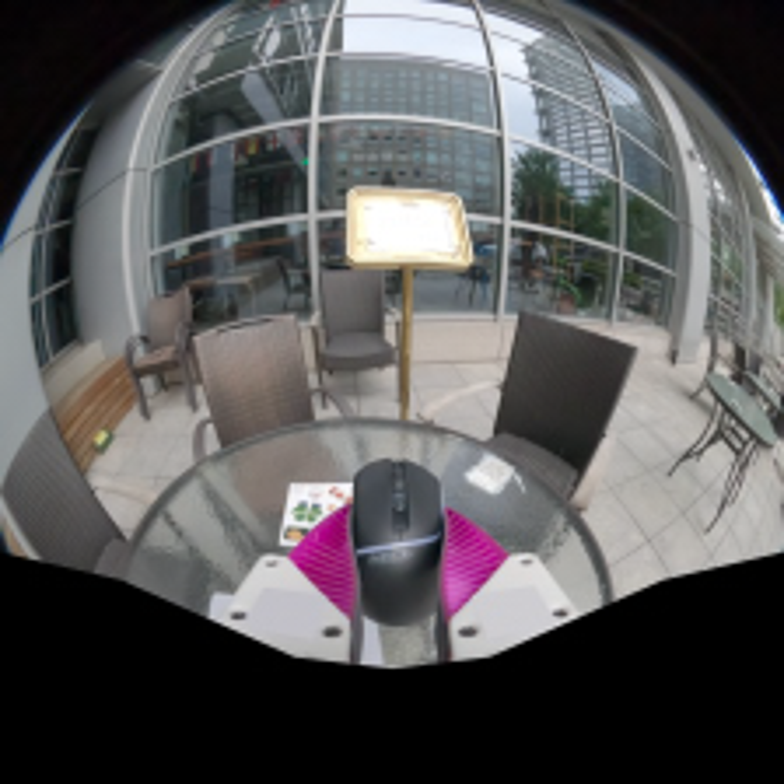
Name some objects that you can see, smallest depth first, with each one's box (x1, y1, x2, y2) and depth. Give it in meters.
gold sign stand: [346, 186, 472, 420]; 0.941 m
brown wicker chair: [420, 312, 637, 508]; 1.068 m
brown wicker chair: [192, 315, 354, 462]; 1.269 m
brown wicker chair: [126, 287, 200, 420]; 2.232 m
brown wicker chair: [312, 270, 399, 385]; 2.464 m

